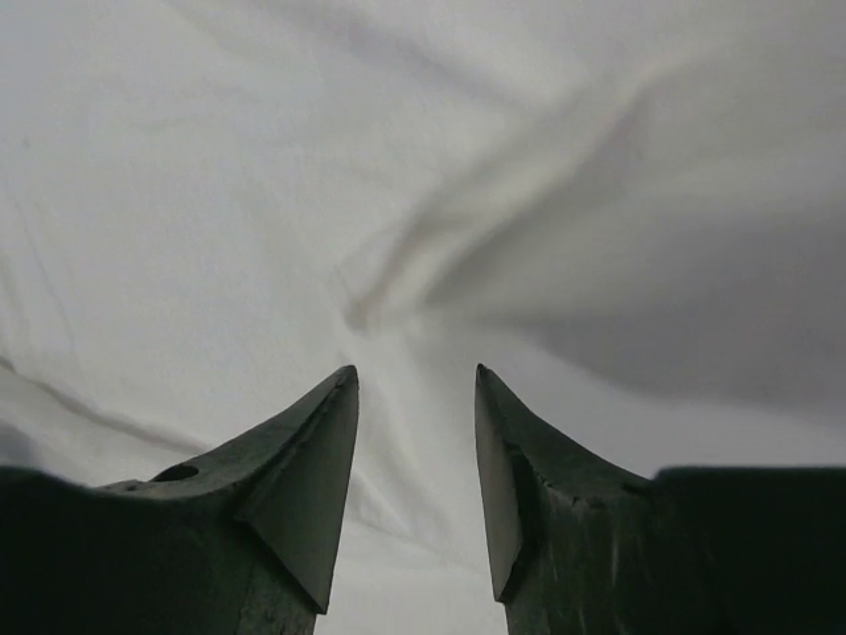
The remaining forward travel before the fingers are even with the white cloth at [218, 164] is 83 millimetres.
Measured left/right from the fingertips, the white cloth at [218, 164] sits 75 millimetres left.
